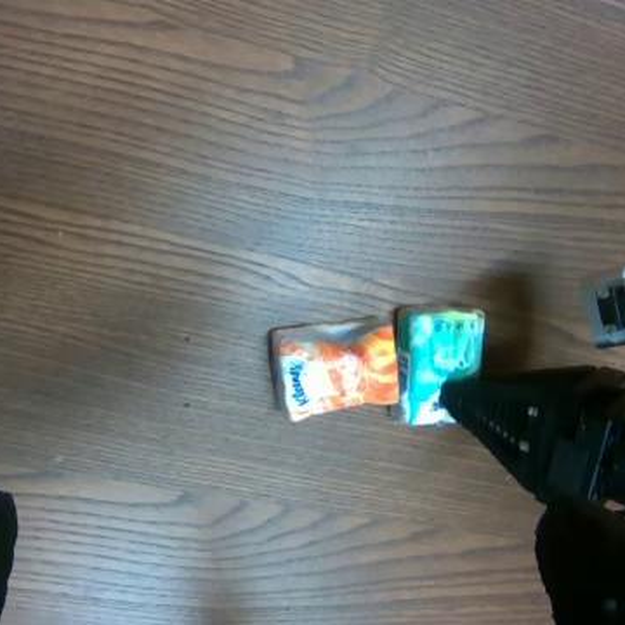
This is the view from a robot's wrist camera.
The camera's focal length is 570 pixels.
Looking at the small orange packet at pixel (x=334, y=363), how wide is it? approximately 3 inches
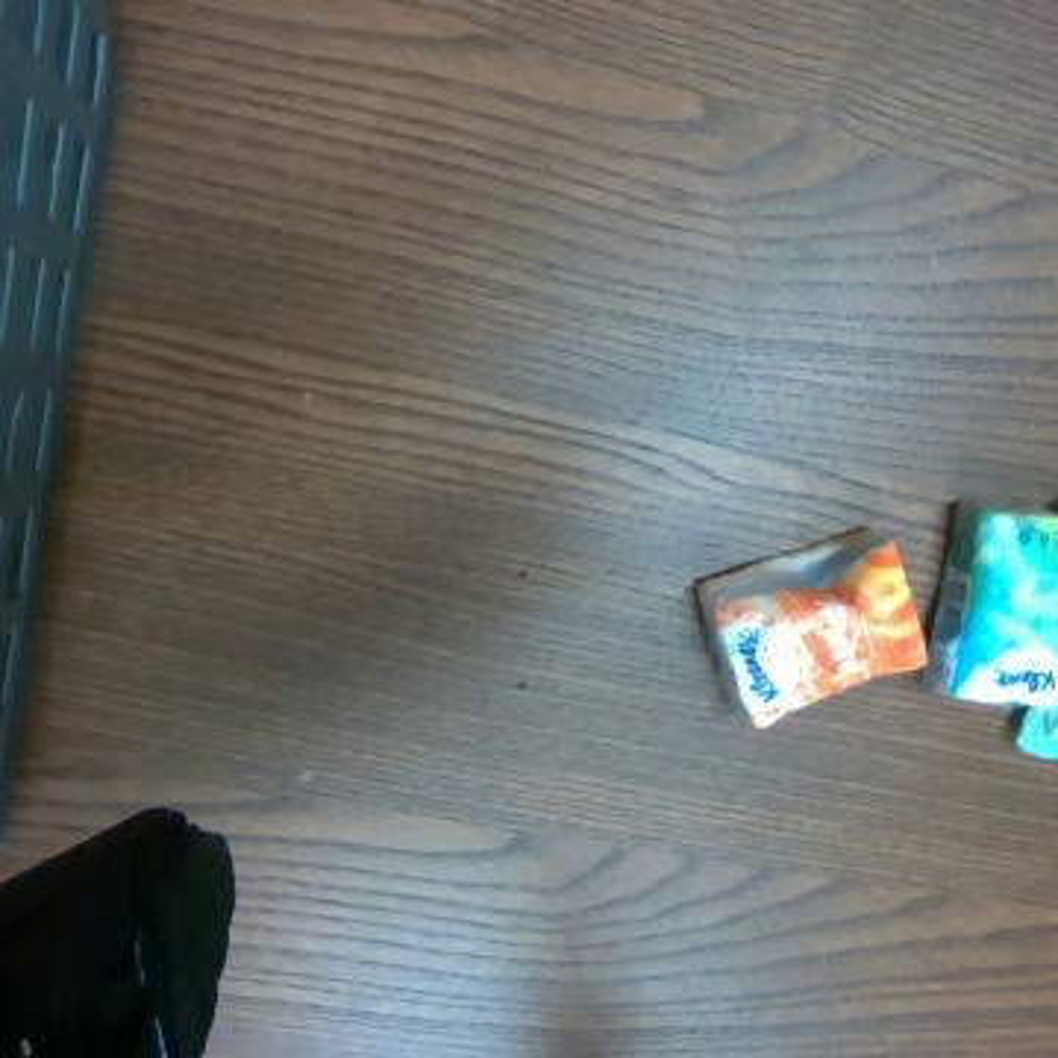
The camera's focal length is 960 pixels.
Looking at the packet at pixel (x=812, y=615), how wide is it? approximately 3 inches
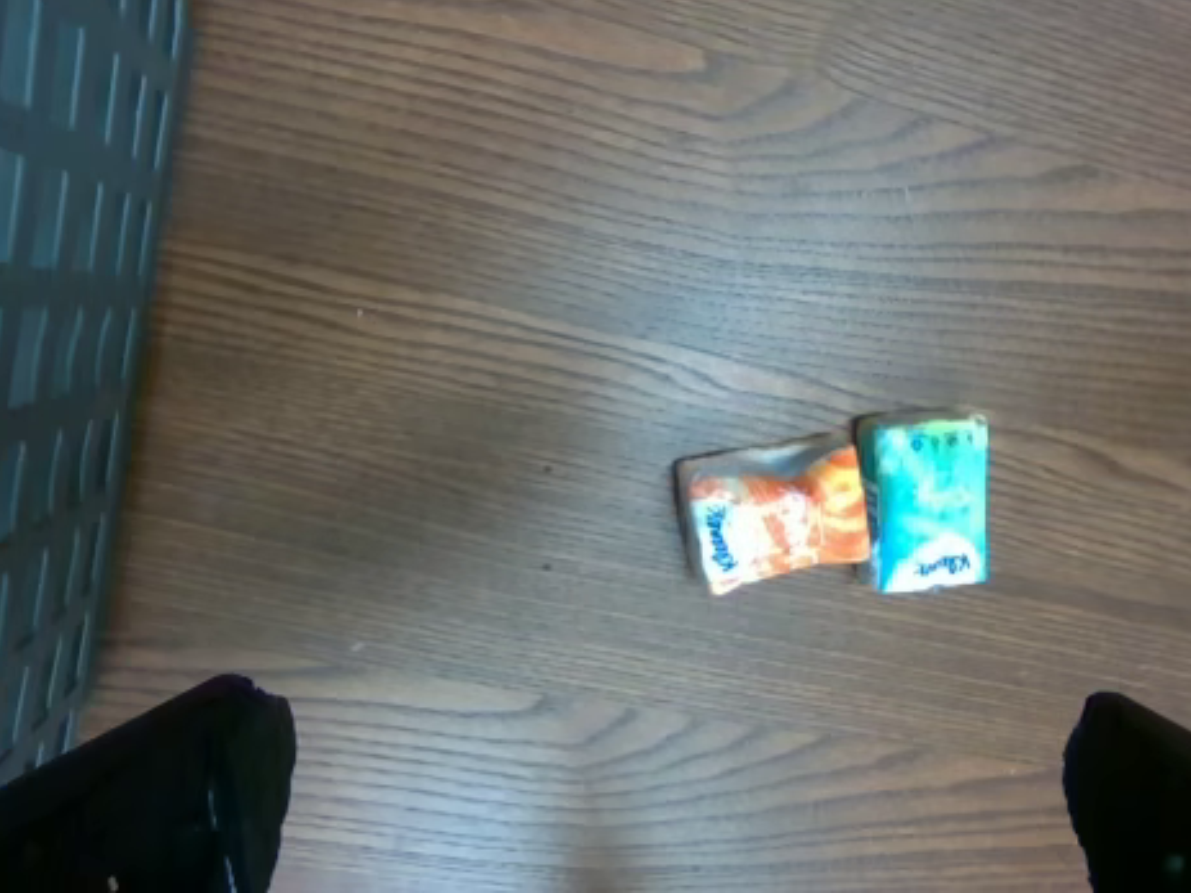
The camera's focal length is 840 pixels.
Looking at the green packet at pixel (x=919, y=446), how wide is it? approximately 2 inches
